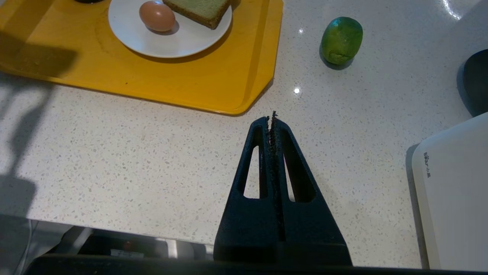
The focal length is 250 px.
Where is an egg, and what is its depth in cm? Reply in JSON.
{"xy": [156, 14], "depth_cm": 34.9}
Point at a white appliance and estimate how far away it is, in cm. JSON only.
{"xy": [450, 157], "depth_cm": 25.1}
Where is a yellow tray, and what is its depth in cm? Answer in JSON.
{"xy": [61, 48], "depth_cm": 36.3}
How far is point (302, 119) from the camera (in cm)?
32.4
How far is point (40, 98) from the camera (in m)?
0.33
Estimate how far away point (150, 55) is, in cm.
34.6
